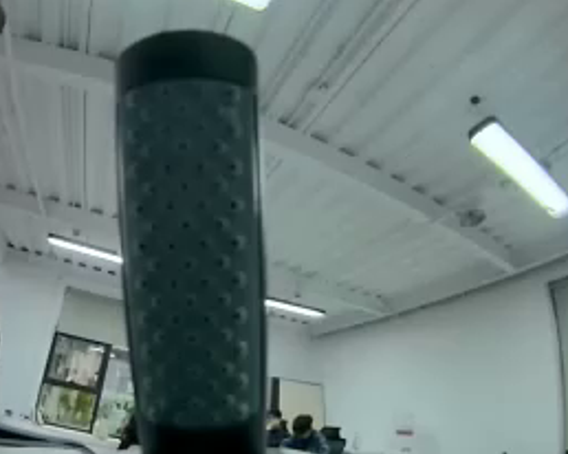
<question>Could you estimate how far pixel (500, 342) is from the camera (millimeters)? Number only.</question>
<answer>3095</answer>
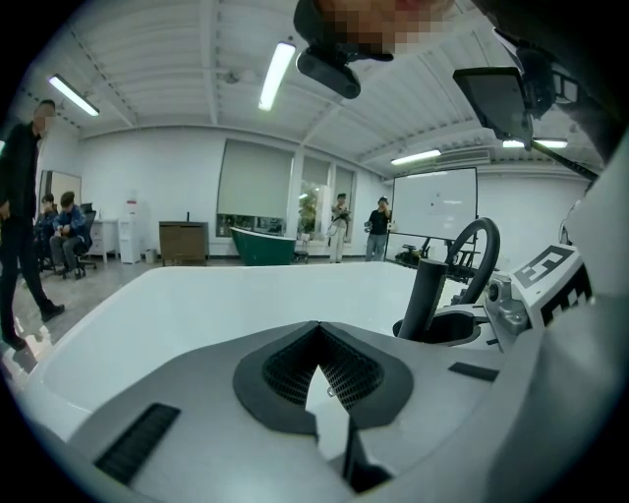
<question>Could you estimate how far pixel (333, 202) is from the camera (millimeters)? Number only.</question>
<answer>3739</answer>
